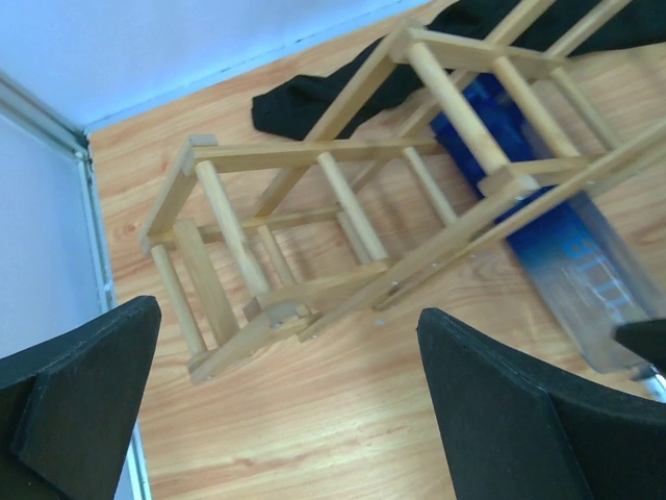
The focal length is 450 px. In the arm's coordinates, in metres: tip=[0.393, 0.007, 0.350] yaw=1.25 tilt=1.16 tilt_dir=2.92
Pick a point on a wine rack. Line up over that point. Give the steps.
Wine rack: at (298, 155)
Going straight down, the gripper lands at: (362, 359)
Offset right in the picture ~ -0.027 m
Offset up in the picture ~ 0.131 m
Picture right, in the arm's axes = (cos(yaw), sin(yaw)) = (cos(1.25), sin(1.25)) = (0.315, 0.949)
Picture up, in the arm's axes = (-sin(yaw), cos(yaw)) = (-0.949, 0.315)
Move = offset right * picture right + offset up * picture up = -0.027 * (0.315, 0.949) + 0.131 * (-0.949, 0.315) = (-0.133, 0.016) m
New position = tip + move = (0.393, 0.007) + (-0.133, 0.016) = (0.260, 0.023) m
Distance to move = sqrt((-0.133)**2 + 0.016**2) = 0.134 m
Already lined up (within 0.02 m)? 0.134 >= 0.02, so no
